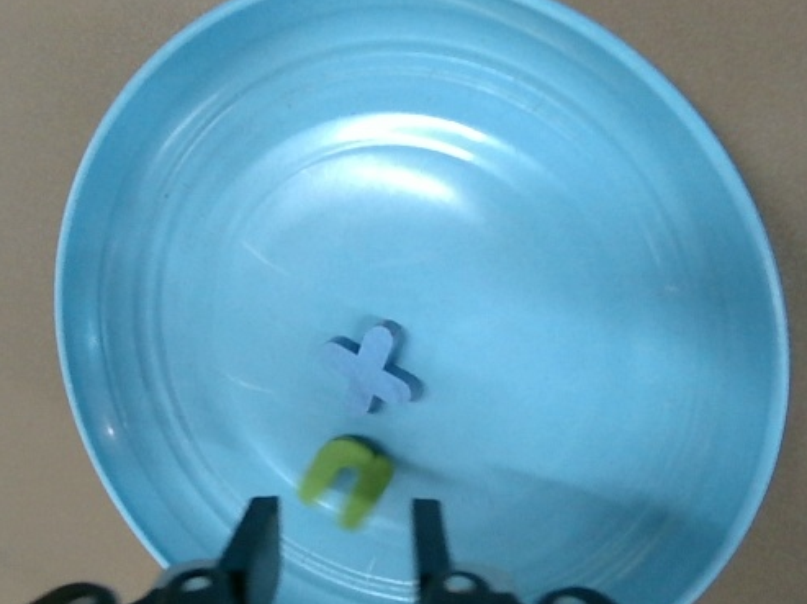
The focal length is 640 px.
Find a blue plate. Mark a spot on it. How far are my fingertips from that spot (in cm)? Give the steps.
Where the fingertips would meet: at (341, 557), depth ≈ 16.4 cm
Blue plate: at (591, 246), depth ≈ 15.8 cm
Ahead = object depth - fingertip depth = 15.8 - 16.4 = -0.6 cm
Right of the fingertips ≈ 6.3 cm
Down from the fingertips ≈ -8.0 cm
Distance = sqrt(ahead^2 + right^2 + down^2) = sqrt((-0.6)^2 + 6.3^2 + (-8.0)^2) = 10.2 cm
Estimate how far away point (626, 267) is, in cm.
15.5
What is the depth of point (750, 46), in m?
0.15
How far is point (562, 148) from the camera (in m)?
0.15
